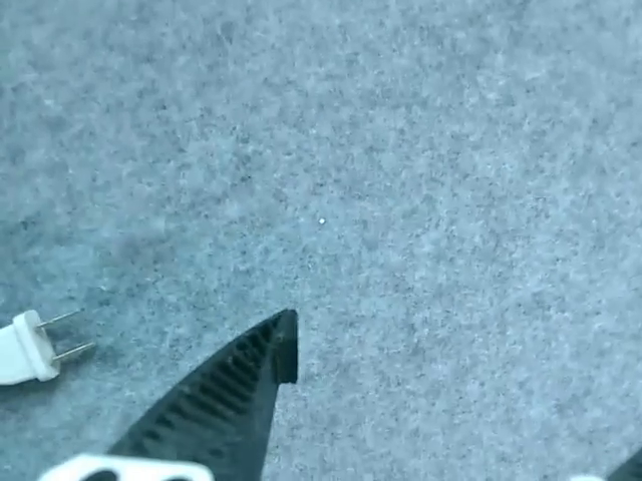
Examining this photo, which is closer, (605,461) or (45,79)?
(45,79)

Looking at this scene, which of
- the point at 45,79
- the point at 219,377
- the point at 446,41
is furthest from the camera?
the point at 446,41

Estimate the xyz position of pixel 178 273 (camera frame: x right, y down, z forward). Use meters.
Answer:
(-0.056, 0.012, 0.164)

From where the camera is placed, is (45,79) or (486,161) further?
(486,161)

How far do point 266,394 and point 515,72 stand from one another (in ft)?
0.52

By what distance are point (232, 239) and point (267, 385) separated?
0.257 feet

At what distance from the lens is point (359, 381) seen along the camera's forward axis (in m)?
0.18

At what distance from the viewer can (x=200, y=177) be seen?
0.541 feet

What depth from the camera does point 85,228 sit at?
159 mm

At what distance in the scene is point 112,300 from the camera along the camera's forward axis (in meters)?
0.16

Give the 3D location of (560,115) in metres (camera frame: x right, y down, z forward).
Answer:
(0.093, -0.051, 0.185)

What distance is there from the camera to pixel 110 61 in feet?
0.52

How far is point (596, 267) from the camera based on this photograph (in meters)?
0.19

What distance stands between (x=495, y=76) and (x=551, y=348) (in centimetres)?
11.3

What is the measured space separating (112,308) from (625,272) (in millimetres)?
204

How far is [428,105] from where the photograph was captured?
0.18 m

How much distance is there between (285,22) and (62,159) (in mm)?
93

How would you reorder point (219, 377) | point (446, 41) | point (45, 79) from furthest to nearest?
point (446, 41) > point (45, 79) > point (219, 377)

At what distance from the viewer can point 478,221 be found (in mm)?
181

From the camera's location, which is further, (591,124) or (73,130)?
(591,124)

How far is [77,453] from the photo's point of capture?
0.16 metres

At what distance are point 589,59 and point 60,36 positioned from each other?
0.20 m

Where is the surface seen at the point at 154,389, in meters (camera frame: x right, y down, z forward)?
(-0.064, 0.053, 0.164)
